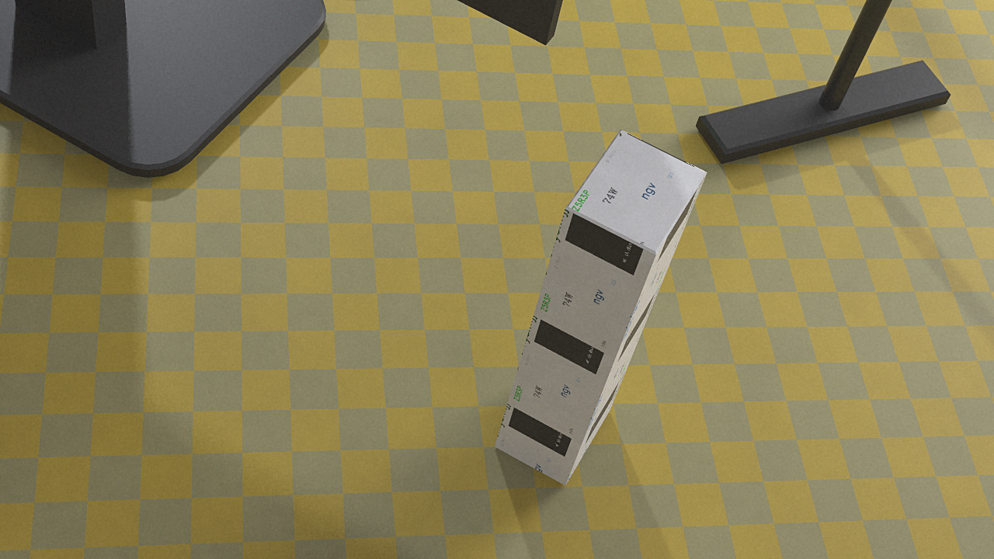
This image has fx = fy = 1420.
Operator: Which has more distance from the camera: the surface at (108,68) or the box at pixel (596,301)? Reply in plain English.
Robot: It would be the surface at (108,68).
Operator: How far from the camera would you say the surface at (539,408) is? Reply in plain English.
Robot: Estimated at 0.63 m.
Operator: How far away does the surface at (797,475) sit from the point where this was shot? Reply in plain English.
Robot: 0.68 m from the camera.
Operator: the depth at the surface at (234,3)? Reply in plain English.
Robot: Close to 0.80 m.
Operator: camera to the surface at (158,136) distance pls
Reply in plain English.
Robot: Estimated at 0.74 m.
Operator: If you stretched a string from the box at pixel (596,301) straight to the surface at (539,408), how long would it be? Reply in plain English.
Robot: Roughly 0.09 m in a straight line.
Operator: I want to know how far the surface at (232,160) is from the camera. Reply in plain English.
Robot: It's about 0.75 m away.
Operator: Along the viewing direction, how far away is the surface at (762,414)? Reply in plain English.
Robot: Maybe 0.70 m.
